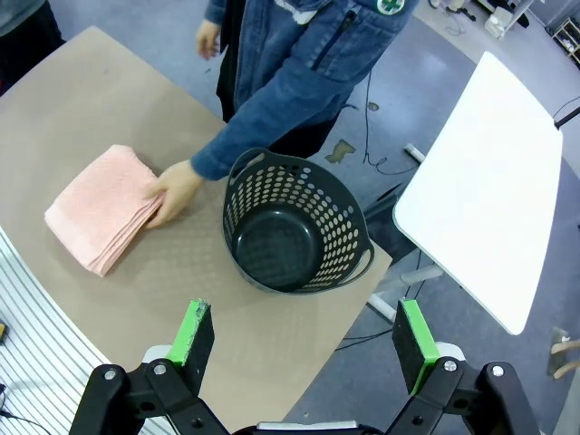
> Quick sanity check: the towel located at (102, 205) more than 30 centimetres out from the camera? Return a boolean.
True
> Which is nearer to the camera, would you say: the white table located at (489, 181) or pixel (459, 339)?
It looks like the white table located at (489, 181) is nearer.
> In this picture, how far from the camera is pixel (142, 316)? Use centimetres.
Looks like 61.7 centimetres.
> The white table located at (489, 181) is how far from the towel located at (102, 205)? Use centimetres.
~112.4 centimetres
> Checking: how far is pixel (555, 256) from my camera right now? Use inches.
It's about 80.9 inches away.
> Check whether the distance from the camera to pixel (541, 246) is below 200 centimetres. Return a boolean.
True
